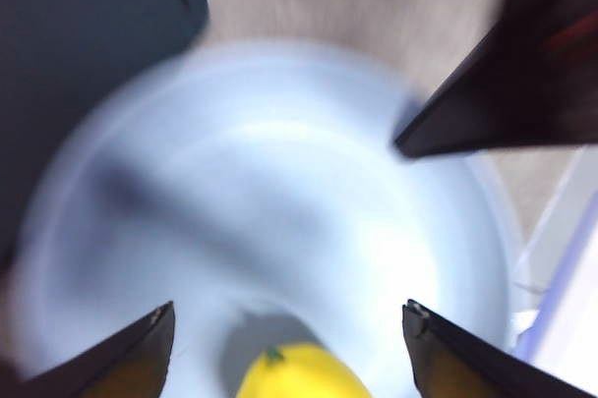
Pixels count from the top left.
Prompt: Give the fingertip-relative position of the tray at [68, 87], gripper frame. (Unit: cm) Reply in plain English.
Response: You'd move 14.6 cm to the left, 5.3 cm up and 20.2 cm forward.

